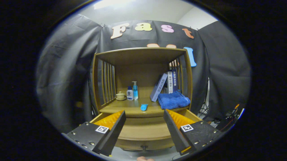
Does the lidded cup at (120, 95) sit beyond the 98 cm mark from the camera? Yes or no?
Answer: No
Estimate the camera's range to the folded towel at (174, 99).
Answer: 38.3 cm
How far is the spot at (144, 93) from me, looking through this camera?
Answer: 69.9 cm
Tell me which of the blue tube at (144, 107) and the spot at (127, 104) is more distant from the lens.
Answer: The spot at (127, 104)
